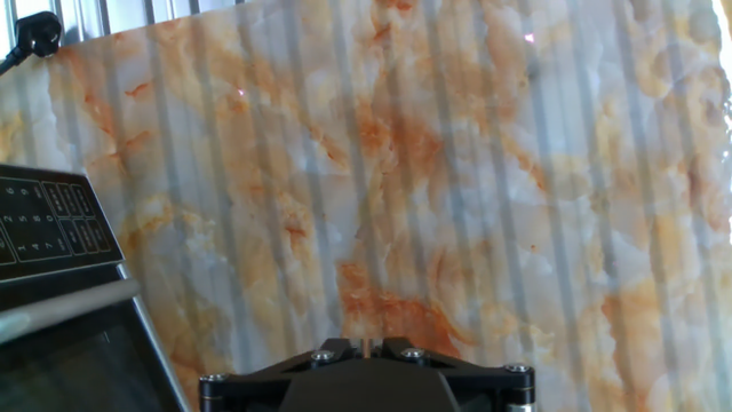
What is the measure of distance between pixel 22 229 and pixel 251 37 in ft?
0.78

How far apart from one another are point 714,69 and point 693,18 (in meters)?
0.05

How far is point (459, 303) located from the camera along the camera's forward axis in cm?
44.7

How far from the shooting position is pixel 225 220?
1.478 ft

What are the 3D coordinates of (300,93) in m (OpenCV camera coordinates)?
(-0.061, -0.104, 0.449)

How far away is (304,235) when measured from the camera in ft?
1.48

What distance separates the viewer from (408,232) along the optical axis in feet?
1.47

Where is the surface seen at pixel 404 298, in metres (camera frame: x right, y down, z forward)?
(0.029, 0.074, 0.448)

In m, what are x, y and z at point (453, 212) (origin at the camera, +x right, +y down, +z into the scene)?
(0.072, -0.001, 0.447)

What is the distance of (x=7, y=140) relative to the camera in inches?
17.86

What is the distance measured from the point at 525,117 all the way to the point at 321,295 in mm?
234

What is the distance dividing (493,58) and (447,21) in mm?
51

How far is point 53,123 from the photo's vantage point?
453 millimetres

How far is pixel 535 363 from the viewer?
1.462 feet

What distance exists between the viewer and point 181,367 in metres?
0.45

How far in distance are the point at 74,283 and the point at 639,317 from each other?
441 mm

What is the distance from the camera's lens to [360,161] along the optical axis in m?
0.45

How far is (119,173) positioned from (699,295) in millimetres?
511
